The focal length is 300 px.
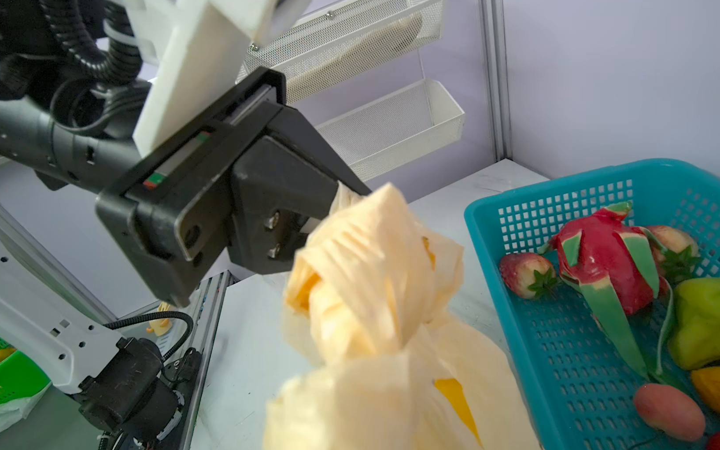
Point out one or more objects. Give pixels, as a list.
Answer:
- crinkly knot (363,293)

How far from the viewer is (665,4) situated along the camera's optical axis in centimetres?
32.6

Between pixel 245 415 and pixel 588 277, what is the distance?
18.22 inches

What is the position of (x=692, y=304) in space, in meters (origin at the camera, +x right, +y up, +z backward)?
(0.316, -0.070, -0.293)

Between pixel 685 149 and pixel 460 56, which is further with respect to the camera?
pixel 460 56

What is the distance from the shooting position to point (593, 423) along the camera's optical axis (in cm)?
29.8

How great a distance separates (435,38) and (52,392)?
3.097 ft

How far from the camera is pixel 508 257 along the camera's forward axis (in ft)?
1.407

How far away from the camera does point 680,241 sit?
33.8 centimetres

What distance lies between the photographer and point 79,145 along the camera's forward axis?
121 mm

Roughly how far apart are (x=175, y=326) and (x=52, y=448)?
0.727 ft

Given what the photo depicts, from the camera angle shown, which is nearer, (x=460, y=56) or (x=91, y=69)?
(x=91, y=69)

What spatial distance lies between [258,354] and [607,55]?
26.67 inches

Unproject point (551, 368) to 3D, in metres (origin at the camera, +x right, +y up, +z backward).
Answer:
(0.210, -0.147, -0.342)

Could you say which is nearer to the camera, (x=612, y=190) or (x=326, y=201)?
(x=326, y=201)

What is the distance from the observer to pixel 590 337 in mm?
354

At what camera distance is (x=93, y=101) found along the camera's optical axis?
122 millimetres

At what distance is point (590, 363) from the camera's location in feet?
1.094
